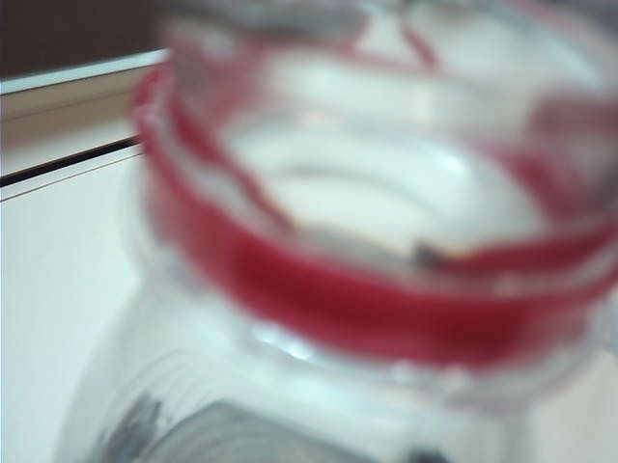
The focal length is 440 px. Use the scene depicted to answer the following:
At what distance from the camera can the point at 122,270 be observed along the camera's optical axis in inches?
11.52

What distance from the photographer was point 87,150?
387 millimetres

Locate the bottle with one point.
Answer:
(386, 299)

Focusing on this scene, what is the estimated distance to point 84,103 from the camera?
1.459 feet

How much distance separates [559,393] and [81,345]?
0.289 meters

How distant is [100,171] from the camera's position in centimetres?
36.9

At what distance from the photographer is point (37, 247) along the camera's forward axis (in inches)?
11.61

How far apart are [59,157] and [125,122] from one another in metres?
0.079

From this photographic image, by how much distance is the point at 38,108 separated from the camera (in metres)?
0.423

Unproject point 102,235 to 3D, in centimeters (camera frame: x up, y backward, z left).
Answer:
(-0.2, -31.4, 15.3)

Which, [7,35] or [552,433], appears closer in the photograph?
[552,433]

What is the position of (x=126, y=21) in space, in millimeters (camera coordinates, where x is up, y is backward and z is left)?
(228, -476, 206)

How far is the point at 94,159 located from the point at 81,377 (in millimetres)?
213

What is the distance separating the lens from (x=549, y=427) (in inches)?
10.10

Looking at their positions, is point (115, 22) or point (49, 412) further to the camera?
point (115, 22)

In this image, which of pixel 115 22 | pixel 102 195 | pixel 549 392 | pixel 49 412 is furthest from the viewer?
pixel 115 22

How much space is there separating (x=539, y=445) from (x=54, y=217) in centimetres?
34.8

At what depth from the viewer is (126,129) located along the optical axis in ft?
1.391
